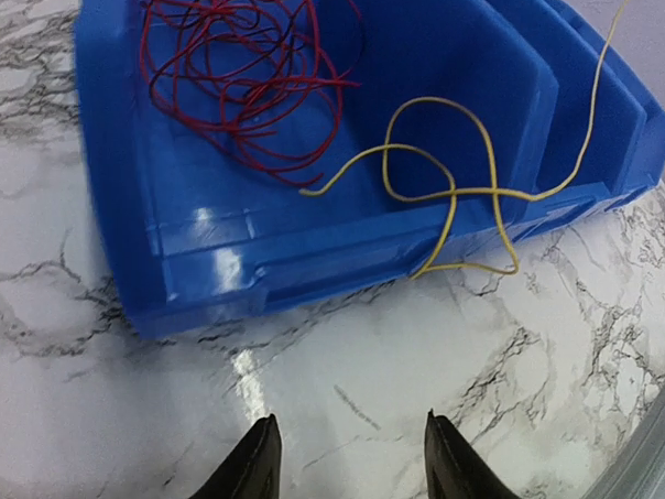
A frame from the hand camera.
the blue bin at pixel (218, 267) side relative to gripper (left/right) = left
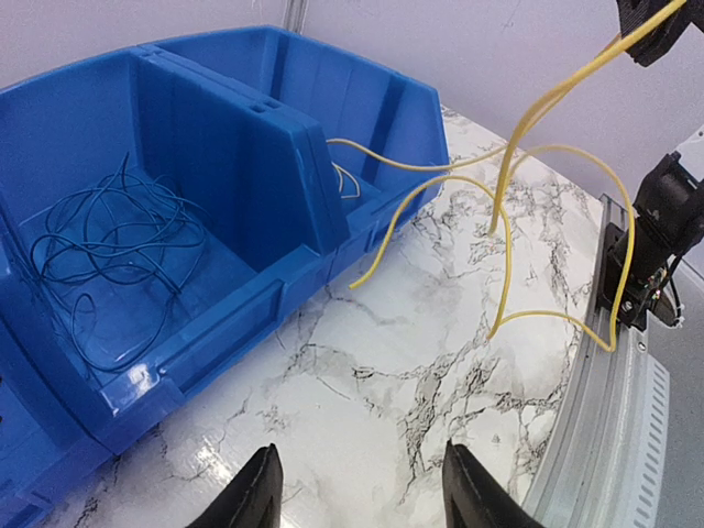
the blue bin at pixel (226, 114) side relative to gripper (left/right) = left
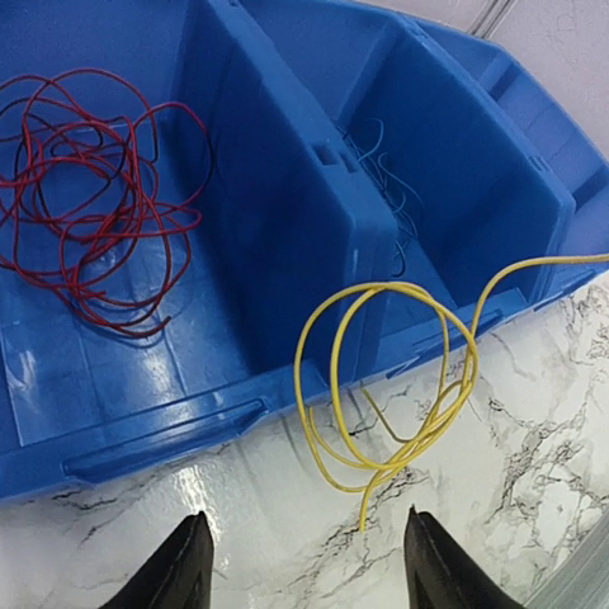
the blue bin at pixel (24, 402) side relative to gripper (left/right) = left
